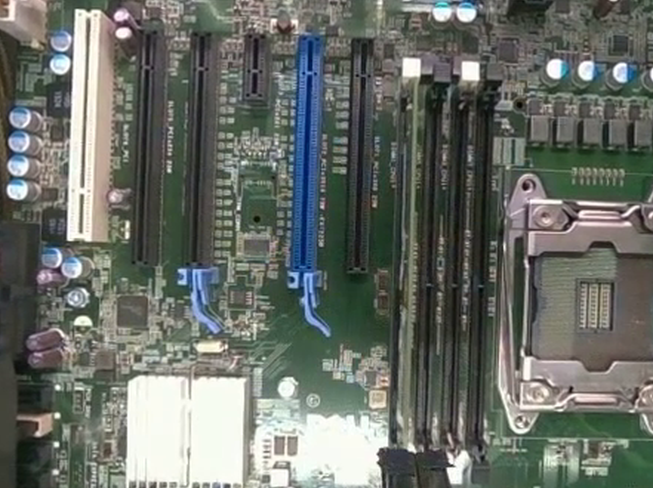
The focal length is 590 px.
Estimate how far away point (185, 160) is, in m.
0.231
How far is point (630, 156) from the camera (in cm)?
23.9
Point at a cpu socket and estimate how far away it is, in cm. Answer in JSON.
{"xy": [593, 296], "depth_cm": 23.6}
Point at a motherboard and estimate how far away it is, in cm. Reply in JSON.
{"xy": [425, 190], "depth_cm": 23.5}
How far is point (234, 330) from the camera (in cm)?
23.4
